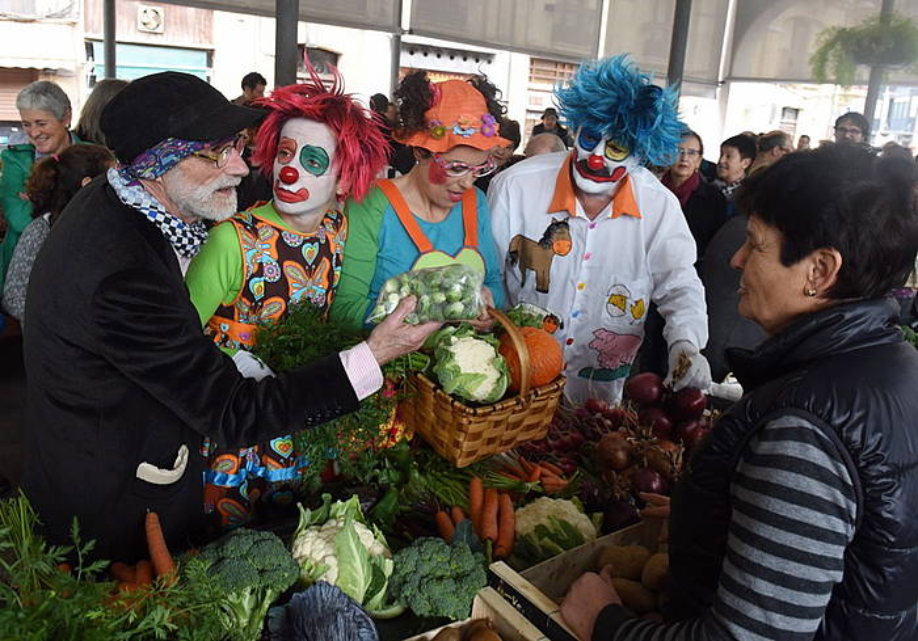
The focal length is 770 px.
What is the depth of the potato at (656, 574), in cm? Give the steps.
Opposite edges: (664, 552), (648, 589)
Actual size ≈ 8.5 cm
Size in pixels = sqrt((664 - 648)^2 + (589 - 552)^2) = 40 px
Depth = focal length * actual size / size in pixels = 770 * 8.5 / 40 = 163.6 cm
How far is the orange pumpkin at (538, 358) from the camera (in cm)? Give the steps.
Opposite edges: (499, 351), (562, 351)
Actual size ≈ 17.5 cm
Size in pixels = 562 - 499 = 63 px
Depth = focal length * actual size / size in pixels = 770 * 17.5 / 63 = 213.9 cm
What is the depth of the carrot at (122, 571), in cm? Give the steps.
Opposite edges: (110, 572), (136, 573)
Actual size ≈ 5.7 cm
Size in pixels = sqrt((136 - 110)^2 + (573 - 572)^2) = 26 px
Depth = focal length * actual size / size in pixels = 770 * 5.7 / 26 = 168.8 cm
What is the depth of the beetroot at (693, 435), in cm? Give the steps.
Opposite edges: (708, 421), (684, 448)
Actual size ≈ 11.2 cm
Size in pixels = sqrt((708 - 684)^2 + (448 - 421)^2) = 36 px
Depth = focal length * actual size / size in pixels = 770 * 11.2 / 36 = 239.6 cm
